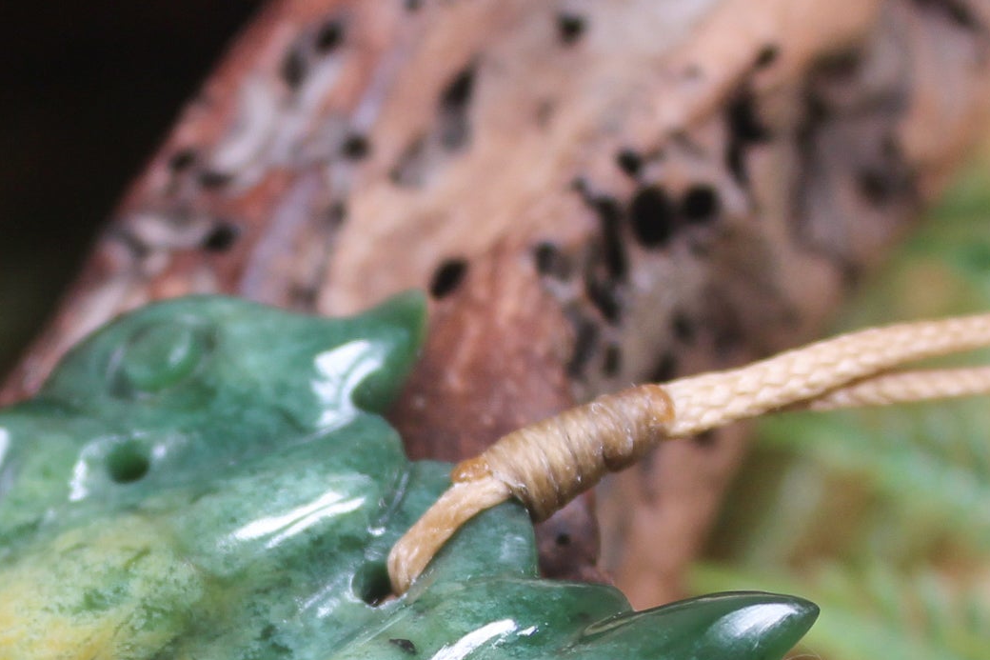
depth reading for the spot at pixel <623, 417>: 12.8 cm
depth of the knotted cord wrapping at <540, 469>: 12.5 cm
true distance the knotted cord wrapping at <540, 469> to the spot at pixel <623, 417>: 0.6 cm
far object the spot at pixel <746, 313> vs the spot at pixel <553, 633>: The spot at pixel <746, 313>
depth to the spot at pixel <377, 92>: 15.3 cm
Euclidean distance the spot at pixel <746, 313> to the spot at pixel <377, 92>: 2.6 cm
